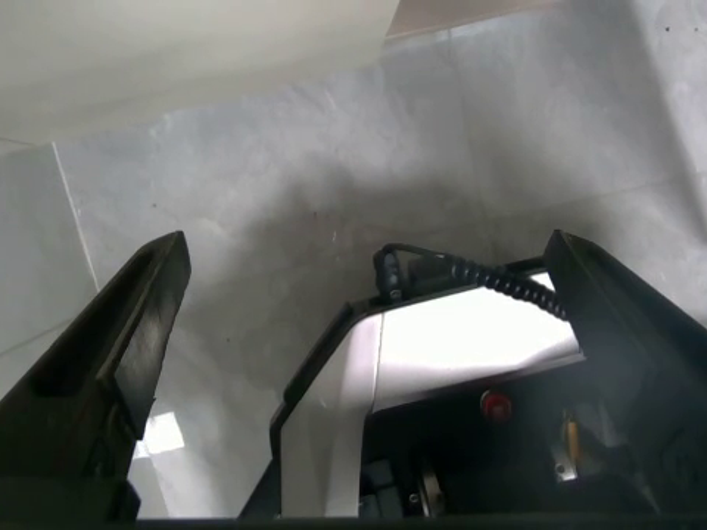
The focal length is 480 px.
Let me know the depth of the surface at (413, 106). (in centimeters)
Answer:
About 68.1 centimeters
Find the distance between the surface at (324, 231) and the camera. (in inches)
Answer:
About 27.5 inches
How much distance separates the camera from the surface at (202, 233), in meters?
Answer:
About 0.690 meters
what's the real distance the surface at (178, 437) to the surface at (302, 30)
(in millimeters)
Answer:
About 619 millimeters
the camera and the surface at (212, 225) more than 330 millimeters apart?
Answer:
Yes
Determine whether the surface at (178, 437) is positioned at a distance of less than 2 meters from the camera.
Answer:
Yes
